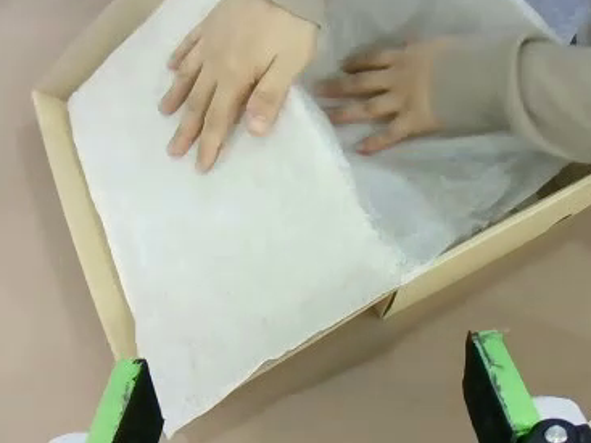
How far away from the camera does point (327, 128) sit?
15.49 inches

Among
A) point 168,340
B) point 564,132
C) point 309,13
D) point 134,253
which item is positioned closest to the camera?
point 564,132

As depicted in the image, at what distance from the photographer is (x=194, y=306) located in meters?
0.42

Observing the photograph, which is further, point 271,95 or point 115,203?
point 115,203

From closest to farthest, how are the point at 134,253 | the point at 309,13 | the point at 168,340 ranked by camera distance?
the point at 309,13 → the point at 168,340 → the point at 134,253

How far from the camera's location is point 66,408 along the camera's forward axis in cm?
44.7

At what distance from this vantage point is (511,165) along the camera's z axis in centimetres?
45.1

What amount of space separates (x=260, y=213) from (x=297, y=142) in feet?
0.18

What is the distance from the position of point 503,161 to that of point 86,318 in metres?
0.37

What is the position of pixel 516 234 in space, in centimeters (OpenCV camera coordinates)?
(16.6, 1.1, 41.8)

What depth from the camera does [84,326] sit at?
0.47 meters

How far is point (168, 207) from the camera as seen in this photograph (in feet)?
1.47

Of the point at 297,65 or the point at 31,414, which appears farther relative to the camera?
the point at 31,414

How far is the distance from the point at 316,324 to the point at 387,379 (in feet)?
0.37

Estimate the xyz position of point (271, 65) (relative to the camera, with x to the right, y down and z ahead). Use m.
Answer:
(-0.017, -0.106, 0.386)

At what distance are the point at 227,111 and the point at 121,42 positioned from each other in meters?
0.18

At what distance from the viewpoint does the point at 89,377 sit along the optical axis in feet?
1.50

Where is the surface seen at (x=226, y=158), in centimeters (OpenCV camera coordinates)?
(-5.1, -4.6, 42.3)

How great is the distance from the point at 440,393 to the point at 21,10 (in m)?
0.61

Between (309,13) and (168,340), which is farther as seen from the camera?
(168,340)

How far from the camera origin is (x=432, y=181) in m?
0.47

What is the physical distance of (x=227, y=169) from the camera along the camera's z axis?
0.42m

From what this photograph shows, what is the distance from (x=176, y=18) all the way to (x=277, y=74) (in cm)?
14.4
